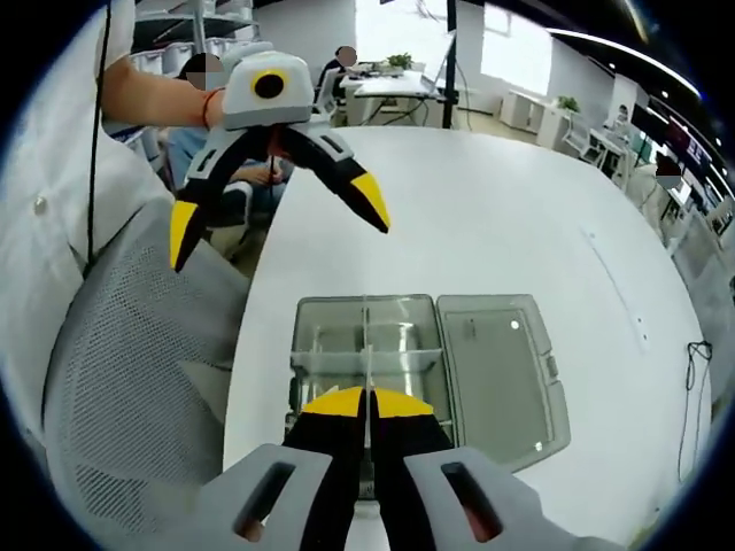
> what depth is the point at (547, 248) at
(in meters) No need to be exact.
0.30 meters
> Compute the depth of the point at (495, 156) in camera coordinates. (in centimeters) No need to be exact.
51 centimeters
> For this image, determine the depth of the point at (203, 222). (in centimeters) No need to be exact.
15 centimeters
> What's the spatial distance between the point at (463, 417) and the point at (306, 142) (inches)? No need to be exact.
10 inches
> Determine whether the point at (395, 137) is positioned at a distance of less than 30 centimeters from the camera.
no
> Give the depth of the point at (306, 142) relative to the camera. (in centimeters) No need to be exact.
18 centimeters
